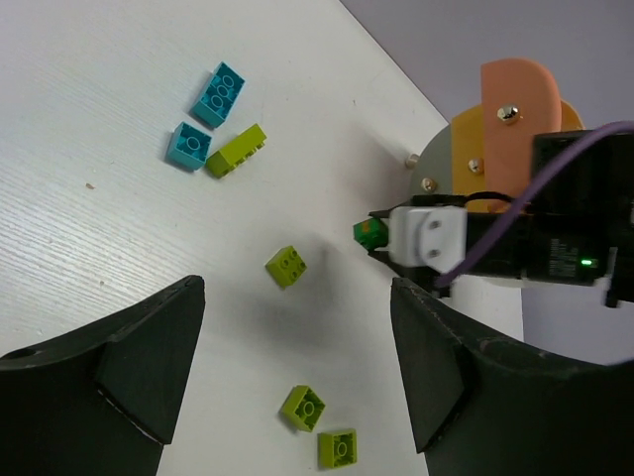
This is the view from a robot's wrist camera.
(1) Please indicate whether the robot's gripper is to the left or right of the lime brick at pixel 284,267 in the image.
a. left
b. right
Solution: b.
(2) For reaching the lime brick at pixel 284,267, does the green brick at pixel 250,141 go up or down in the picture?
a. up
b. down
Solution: b.
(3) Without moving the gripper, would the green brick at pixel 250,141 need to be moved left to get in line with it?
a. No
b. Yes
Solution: a.
